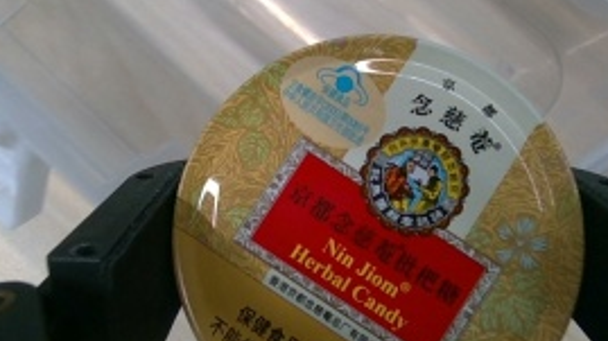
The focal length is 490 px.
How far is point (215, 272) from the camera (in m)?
0.080
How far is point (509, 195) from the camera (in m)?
0.079
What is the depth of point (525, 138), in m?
0.079
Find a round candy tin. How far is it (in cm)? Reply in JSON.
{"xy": [380, 249], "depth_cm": 7.9}
